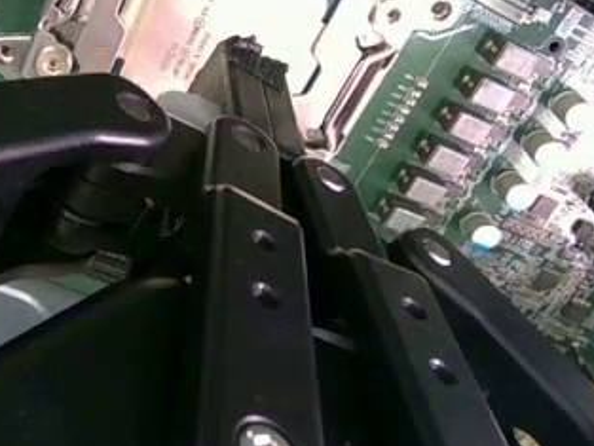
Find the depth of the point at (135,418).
7 cm
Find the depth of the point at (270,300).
9 cm
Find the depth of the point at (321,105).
19 cm
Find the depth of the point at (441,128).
20 cm
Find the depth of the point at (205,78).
16 cm
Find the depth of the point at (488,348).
12 cm
